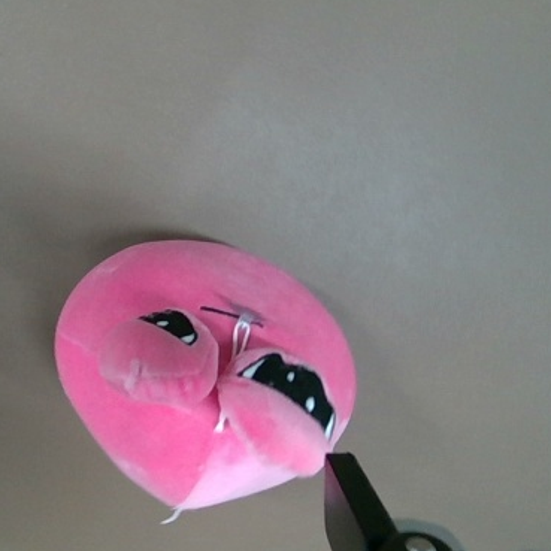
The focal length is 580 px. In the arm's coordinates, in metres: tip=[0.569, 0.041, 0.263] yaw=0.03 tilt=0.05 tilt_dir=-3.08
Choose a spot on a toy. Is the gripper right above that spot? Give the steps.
Toy: at (205, 371)
Spot straight below the gripper: (173, 385)
Offset right in the picture ≈ 0.012 m
Offset up in the picture ≈ 0.002 m
Picture right, in the arm's axes = (cos(yaw), sin(yaw)) = (cos(0.03), sin(0.03)) = (1.000, 0.030)
Picture up, in the arm's axes = (-sin(yaw), cos(yaw)) = (-0.030, 1.000)
Move = offset right · picture right + offset up · picture up = 0.012 · (1.000, 0.030) + 0.002 · (-0.030, 1.000) = (0.012, 0.002) m
Goal = tip + move = (0.569, 0.041) + (0.012, 0.002) = (0.581, 0.043) m
Length of the move = √(0.012² + 0.002²) = 0.012 m
Lined up (within 0.02 m)? 0.012 < 0.02, so yes
